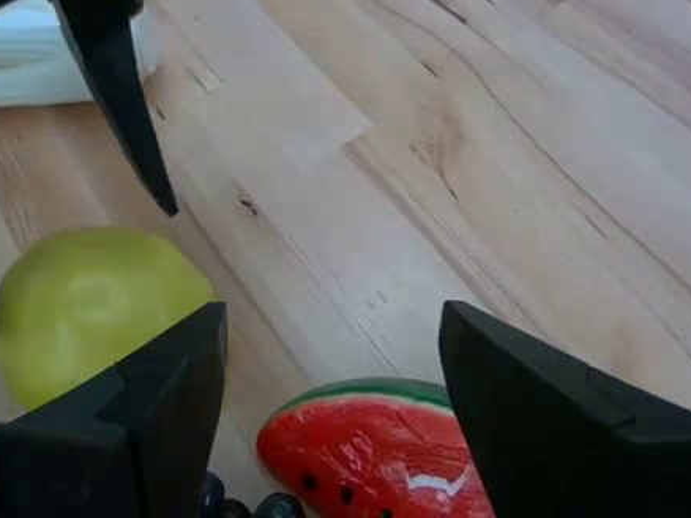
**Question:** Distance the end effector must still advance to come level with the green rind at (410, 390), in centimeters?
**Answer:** 4.5 cm

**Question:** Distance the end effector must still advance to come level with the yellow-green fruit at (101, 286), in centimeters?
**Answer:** 4.8 cm

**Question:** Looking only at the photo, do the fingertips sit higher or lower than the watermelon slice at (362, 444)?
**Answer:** Higher

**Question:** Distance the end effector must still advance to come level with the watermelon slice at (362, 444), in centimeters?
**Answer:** 4.0 cm

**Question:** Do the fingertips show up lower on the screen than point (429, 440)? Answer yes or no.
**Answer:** No

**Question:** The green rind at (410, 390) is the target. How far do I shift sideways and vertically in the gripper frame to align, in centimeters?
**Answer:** 2.9 cm right, 5.2 cm down

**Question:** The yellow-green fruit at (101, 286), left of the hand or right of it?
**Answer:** Left

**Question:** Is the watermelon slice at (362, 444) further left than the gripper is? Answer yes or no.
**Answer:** No

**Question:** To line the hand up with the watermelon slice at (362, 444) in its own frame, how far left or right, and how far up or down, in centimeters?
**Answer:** 1.3 cm right, 7.0 cm down

